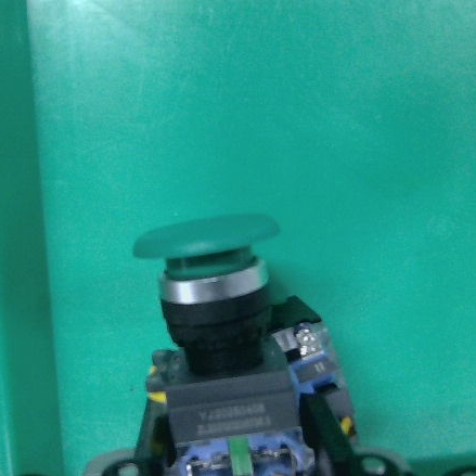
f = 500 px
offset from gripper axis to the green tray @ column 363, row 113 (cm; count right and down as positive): [4.9, -10.2]
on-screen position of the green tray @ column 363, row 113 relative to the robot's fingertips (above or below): above
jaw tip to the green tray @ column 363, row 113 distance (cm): 12.0
